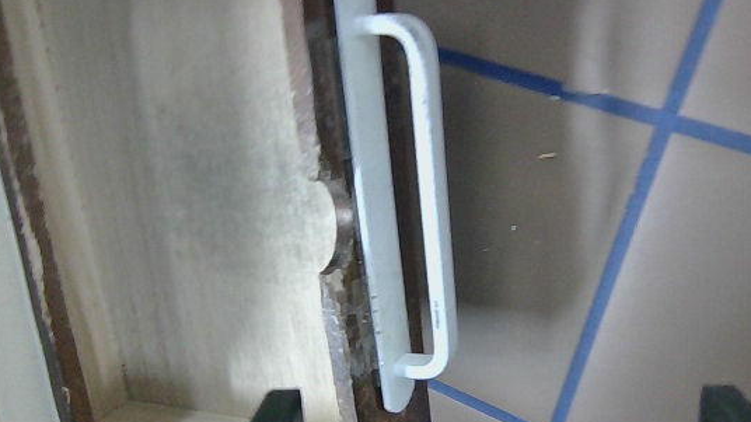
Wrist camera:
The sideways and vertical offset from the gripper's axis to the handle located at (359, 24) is 5.1cm left and 10.1cm up.
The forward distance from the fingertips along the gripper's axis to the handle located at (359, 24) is 12.5cm.
